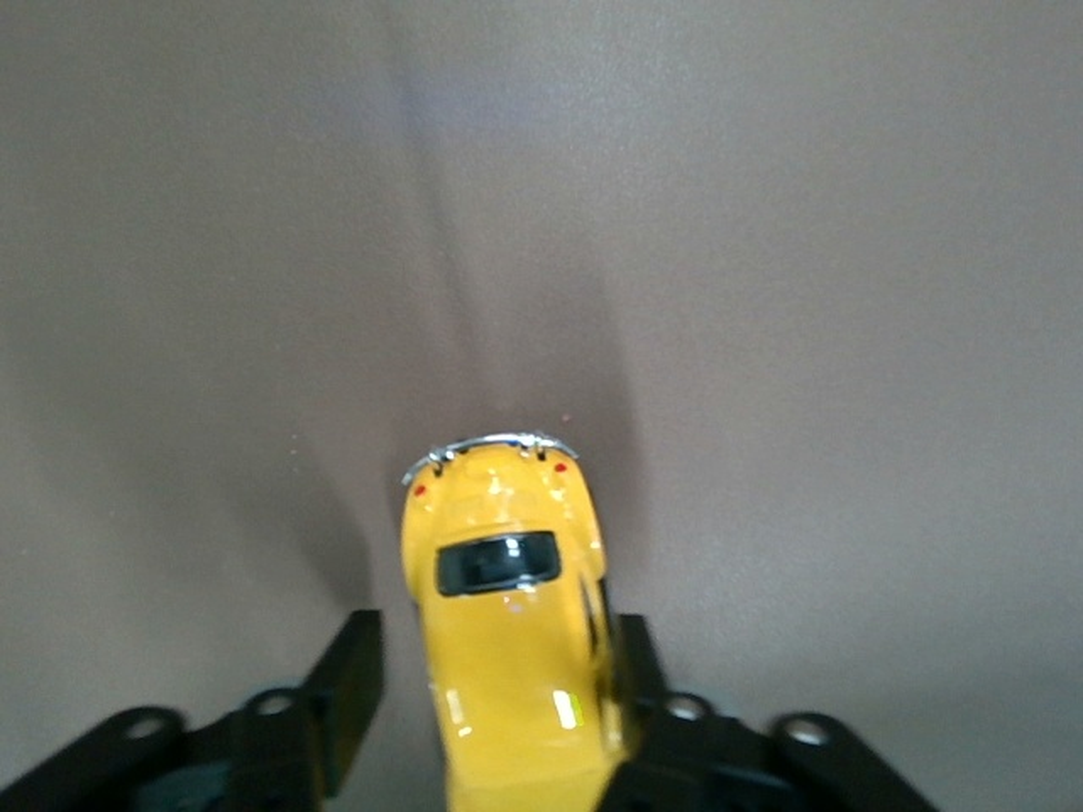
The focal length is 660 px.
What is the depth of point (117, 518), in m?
0.163
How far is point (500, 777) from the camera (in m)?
0.136
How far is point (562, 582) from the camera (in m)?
0.136
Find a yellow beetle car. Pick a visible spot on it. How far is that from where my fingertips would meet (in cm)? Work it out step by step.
Where the fingertips would meet: at (502, 647), depth ≈ 16.4 cm
Yellow beetle car: at (501, 540), depth ≈ 13.6 cm
Ahead = object depth - fingertip depth = 13.6 - 16.4 = -2.8 cm
Right of the fingertips ≈ 0.2 cm
Down from the fingertips ≈ -3.3 cm
Distance = √(ahead² + right² + down²) = √((-2.8)² + 0.2² + (-3.3)²) = 4.3 cm
